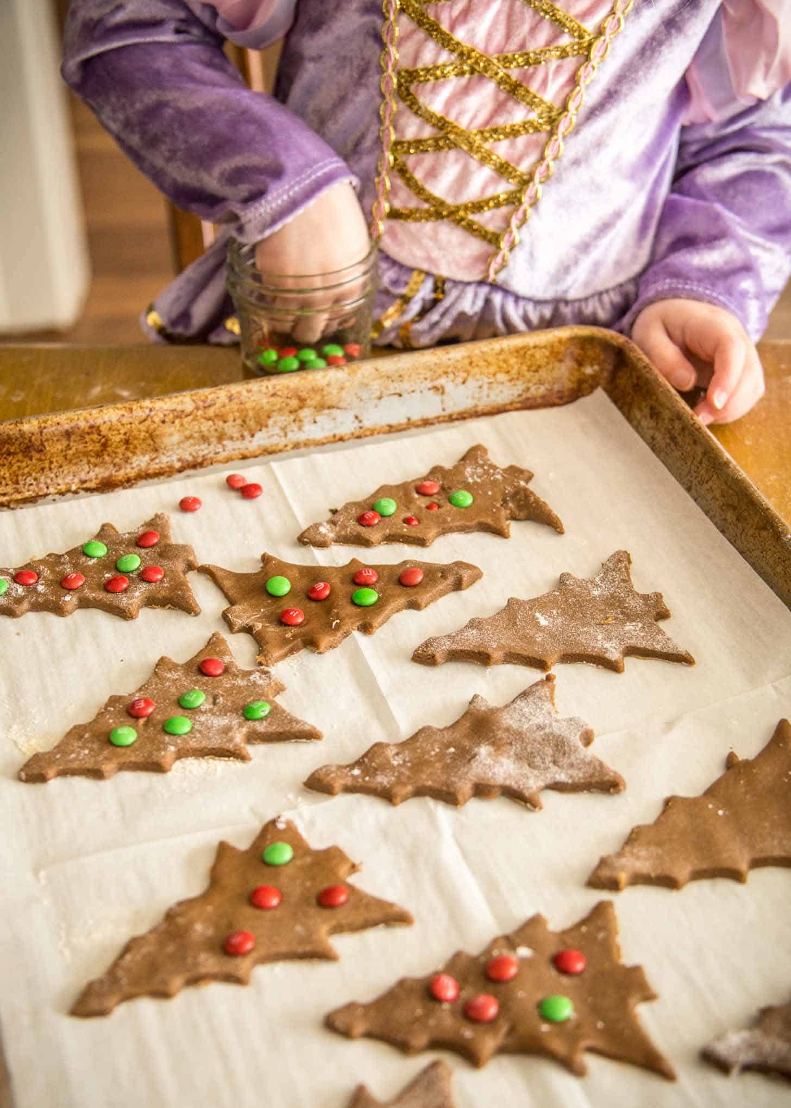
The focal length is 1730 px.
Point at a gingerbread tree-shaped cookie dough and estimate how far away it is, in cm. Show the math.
Position in the image: (520, 1001)
Opposite edges: (327, 1017), (653, 990)
Size in pixels = √((653 - 327)² + (1017 - 990)²) = 327 px
Real size ≈ 10.4 cm
Distance from the camera = focal length · real size / size in pixels = 1730 · 10.4 / 327 = 55.0 cm
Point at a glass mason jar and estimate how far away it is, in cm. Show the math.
Position in the image: (300, 313)
Opposite edges: (235, 307), (370, 319)
Size in pixels = √((370 - 235)² + (319 - 307)²) = 136 px
Real size ≈ 5.9 cm
Distance from the camera = focal length · real size / size in pixels = 1730 · 5.9 / 136 = 75.1 cm
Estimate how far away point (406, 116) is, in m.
0.744
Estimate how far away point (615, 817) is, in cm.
59.8
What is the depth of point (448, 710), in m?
0.633
